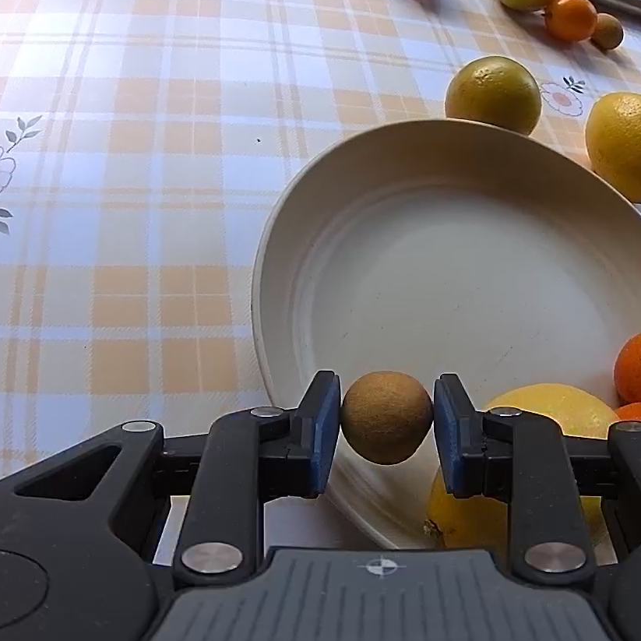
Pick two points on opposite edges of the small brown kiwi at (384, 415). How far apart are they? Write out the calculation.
True size ≈ 2.2 cm
Opposite edges: (364, 457), (405, 375)
Apparent size = sqrt((405 - 364)^2 + (457 - 375)^2) = 92 px
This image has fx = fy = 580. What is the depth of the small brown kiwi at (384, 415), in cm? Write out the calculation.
Depth = focal length * true size / apparent size = 580 * 2.2 / 92 = 13.9 cm
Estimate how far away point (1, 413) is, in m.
0.15
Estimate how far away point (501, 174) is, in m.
0.26
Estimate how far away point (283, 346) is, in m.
0.17
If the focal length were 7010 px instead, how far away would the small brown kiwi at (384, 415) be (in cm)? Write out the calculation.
Depth = focal length * true size / apparent size = 7010 * 2.2 / 92 = 167.6 cm
